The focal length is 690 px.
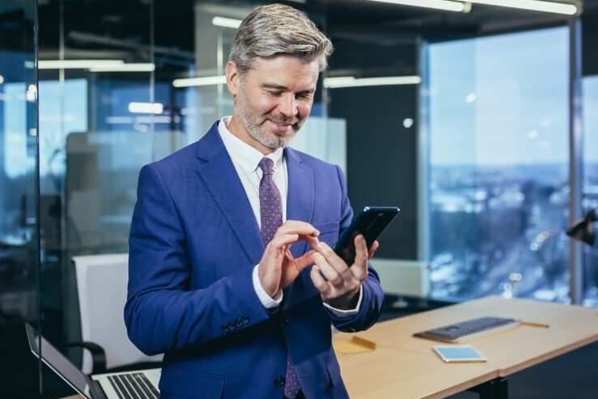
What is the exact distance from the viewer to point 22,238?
535 cm

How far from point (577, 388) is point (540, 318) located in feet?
6.78

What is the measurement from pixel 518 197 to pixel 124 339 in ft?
18.9

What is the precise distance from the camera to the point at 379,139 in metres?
7.38

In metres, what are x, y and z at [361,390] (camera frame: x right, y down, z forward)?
(0.20, 0.62, 2.25)

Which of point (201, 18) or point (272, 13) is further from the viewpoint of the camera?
point (201, 18)

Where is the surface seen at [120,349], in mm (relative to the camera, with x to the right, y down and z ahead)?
(-833, 701, 3199)

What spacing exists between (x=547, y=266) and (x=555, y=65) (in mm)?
2238

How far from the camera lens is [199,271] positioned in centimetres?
144

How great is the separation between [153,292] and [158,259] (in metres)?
0.07

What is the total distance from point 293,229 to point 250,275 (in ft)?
0.42

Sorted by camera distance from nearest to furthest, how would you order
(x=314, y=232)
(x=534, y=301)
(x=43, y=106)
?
1. (x=314, y=232)
2. (x=534, y=301)
3. (x=43, y=106)

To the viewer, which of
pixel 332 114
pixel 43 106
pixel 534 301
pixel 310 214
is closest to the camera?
pixel 310 214

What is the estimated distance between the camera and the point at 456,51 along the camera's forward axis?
25.8 feet

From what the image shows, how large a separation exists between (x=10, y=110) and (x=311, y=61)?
14.5ft

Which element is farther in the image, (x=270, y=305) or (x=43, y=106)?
(x=43, y=106)

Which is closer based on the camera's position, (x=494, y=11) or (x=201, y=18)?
(x=201, y=18)

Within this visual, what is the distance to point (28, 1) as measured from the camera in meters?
5.30

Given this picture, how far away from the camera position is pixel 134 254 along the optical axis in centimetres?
144

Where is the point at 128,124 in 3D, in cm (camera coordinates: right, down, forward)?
(-129, -57, 516)

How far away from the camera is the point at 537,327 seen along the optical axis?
3.33 meters

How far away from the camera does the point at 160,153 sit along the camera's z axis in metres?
5.26

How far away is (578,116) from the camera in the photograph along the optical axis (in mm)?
7566
